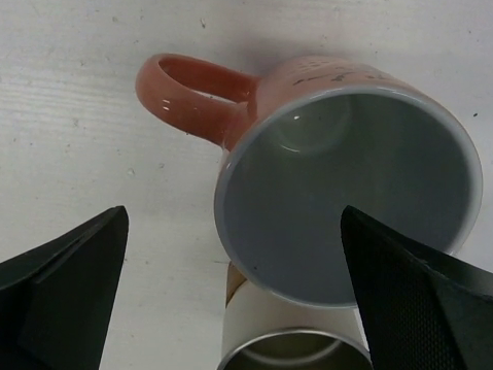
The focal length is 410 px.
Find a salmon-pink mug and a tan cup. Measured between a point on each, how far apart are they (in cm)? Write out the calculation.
Salmon-pink mug: at (321, 136), depth ≈ 22.1 cm
Tan cup: at (282, 345), depth ≈ 24.9 cm
Offset in the image plane ≈ 12.9 cm
Depth offset = 24.9 − 22.1 = 2.8 cm
Total distance = √(offset in the image plane² + depth offset²) = √(12.9² + 2.8²) = 13.2 cm
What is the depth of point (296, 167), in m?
0.215
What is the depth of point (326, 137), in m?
0.221
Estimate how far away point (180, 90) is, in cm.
13.2
